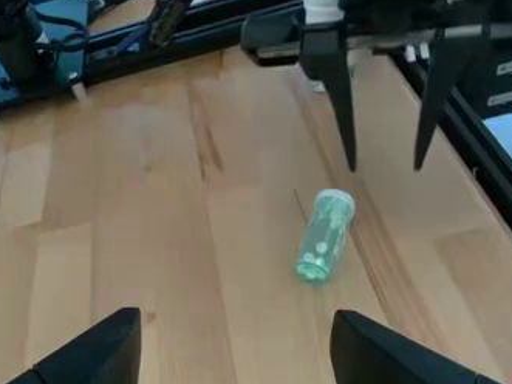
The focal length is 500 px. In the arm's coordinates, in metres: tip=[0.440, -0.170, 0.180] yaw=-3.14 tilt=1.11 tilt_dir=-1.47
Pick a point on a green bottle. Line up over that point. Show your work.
Green bottle: at (324, 233)
Spot straight below the gripper: below the picture
Offset right in the picture ≈ 0.044 m
Offset up in the picture ≈ 0.170 m
Picture right, in the arm's axes = (cos(yaw), sin(yaw)) = (cos(-3.14), sin(-3.14)) = (-1.000, -0.002)
Picture up, in the arm's axes = (-sin(yaw), cos(yaw)) = (0.002, -1.000)
Move = offset right × picture right + offset up × picture up = 0.044 × (-1.000, -0.002) + 0.170 × (0.002, -1.000) = (-0.044, -0.170) m
New position = tip + move = (0.440, -0.170) + (-0.044, -0.170) = (0.396, -0.340) m
Length of the move = √((-0.044)² + (-0.170)²) = 0.176 m
Lined up already (within 0.02 m)? 0.176 ≥ 0.02, so no
